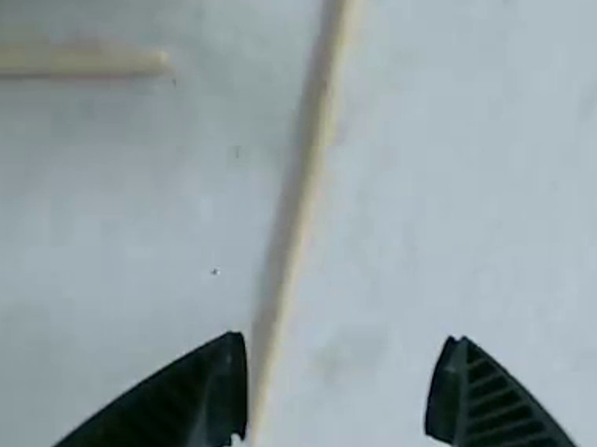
the spot at (132, 168) depth: 17 centimetres
measured distance the spot at (424, 71) to the spot at (132, 168): 7 centimetres
camera-to-spot at (424, 71) distance: 17 centimetres
measured depth of the spot at (230, 39): 17 centimetres
the spot at (395, 239) depth: 18 centimetres
the spot at (134, 21) z distance from camera: 16 centimetres
